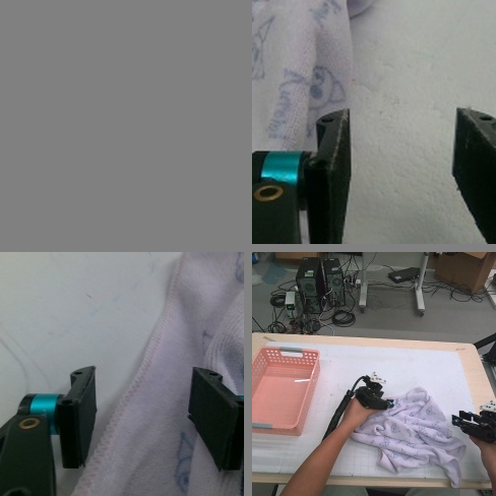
Query: How much farther from the camera is the spot at [390, 156] than the spot at [470, 168]?
[A] 62 mm
[B] 94 mm
Result: [A] 62 mm
Query: Which is closer: the spot at [357, 92], the spot at [293, 119]?
[A] the spot at [293, 119]
[B] the spot at [357, 92]
Result: [A] the spot at [293, 119]
Query: How far is the spot at [325, 173] from where the picture was taken?
[A] 124 mm
[B] 72 mm
Result: [B] 72 mm
Query: So how far away from us is the spot at [272, 206] in this picture?
[A] 15 mm
[B] 63 mm
[C] 7 mm
[D] 30 mm
Result: [B] 63 mm
Query: Estimate the camera's range to the spot at [361, 163].
[A] 58 mm
[B] 95 mm
[C] 156 mm
[D] 255 mm
Result: [C] 156 mm
Query: What is the true 3D distance from the spot at [361, 163] to the spot at [272, 206]?
[A] 172 mm
[B] 94 mm
Result: [B] 94 mm
